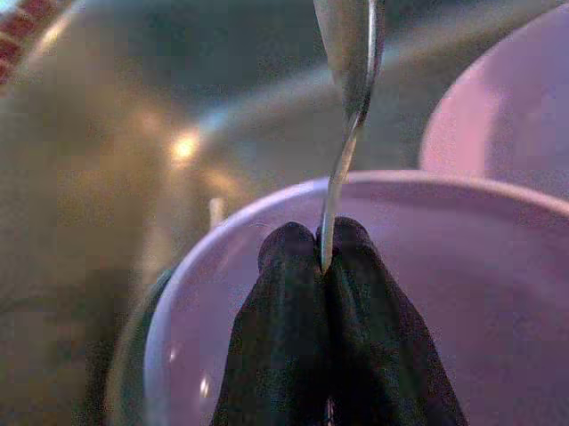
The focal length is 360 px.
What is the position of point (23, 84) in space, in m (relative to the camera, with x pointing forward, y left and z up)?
(0.211, 0.156, 0.077)

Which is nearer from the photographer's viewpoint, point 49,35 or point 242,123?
point 49,35

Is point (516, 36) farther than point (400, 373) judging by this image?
Yes

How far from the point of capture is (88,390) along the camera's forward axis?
20.7 centimetres

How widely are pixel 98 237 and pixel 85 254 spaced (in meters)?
0.01

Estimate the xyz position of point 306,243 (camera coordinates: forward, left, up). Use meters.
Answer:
(0.079, -0.005, -0.007)

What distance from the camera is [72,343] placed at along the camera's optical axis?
0.21 meters

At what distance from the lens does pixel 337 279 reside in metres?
0.07

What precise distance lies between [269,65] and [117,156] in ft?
0.41

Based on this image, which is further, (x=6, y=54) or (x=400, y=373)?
(x=6, y=54)

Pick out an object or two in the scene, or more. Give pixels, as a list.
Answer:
- metal spoon (349, 44)

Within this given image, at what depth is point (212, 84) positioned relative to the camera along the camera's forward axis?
260 millimetres

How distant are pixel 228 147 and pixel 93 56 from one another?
4.19 inches

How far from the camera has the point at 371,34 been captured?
0.266 ft

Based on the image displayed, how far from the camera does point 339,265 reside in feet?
0.24

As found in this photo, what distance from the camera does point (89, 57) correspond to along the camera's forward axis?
22.8 centimetres

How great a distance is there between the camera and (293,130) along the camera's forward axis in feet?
0.84

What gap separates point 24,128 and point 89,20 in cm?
7.8
